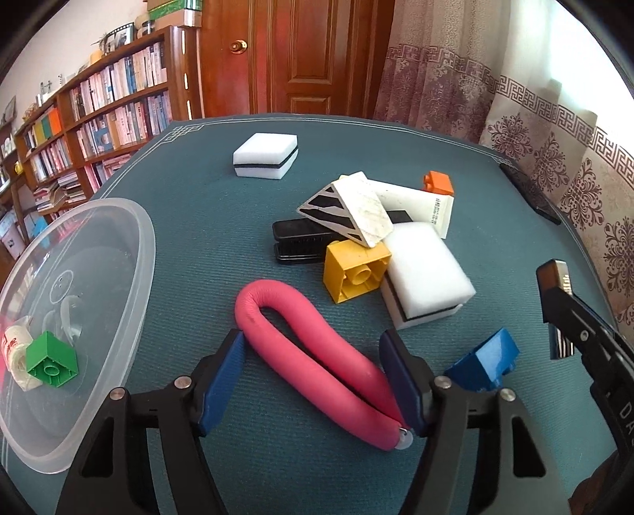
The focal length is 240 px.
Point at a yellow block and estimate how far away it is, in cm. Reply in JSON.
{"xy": [355, 269], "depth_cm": 13.0}
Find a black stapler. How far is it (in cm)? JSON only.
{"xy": [305, 240], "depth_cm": 14.2}
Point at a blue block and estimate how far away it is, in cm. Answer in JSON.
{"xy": [487, 365], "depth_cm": 8.7}
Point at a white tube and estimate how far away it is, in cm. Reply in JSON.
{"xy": [420, 206], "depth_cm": 17.6}
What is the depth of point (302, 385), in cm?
9.8
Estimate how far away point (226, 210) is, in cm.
19.1
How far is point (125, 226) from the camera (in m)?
0.142
